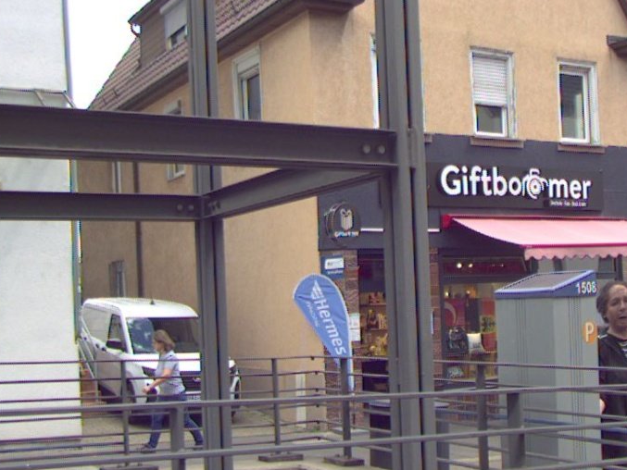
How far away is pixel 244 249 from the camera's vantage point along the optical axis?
15.8 m

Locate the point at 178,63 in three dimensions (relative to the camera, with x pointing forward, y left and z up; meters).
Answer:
(4.57, 0.67, 0.81)

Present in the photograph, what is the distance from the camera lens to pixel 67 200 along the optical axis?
427 cm

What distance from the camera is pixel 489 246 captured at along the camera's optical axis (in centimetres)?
1602

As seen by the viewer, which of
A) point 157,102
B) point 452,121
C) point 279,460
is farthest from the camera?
point 452,121

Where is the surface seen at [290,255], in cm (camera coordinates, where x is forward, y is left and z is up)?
(1436, 37, -32)

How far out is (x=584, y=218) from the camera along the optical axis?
1602cm

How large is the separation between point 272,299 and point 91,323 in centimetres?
338

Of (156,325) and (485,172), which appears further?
(485,172)

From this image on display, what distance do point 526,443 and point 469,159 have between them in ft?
37.3

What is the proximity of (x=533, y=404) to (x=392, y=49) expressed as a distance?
1.96 meters

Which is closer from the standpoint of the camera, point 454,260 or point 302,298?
point 302,298

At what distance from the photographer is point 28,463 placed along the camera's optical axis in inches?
375

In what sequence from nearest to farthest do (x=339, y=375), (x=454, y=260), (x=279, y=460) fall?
(x=339, y=375)
(x=279, y=460)
(x=454, y=260)

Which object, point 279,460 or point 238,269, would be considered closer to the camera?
point 279,460

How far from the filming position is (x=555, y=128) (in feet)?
62.8

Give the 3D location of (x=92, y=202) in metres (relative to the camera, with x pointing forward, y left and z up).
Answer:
(4.29, 1.04, 0.14)

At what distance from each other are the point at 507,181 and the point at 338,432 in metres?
11.0

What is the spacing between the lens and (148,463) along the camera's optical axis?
977 centimetres

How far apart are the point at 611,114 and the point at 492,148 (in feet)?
10.3

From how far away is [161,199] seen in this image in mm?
4503

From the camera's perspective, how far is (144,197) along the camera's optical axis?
4.45 metres

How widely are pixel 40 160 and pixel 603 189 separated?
34.1ft
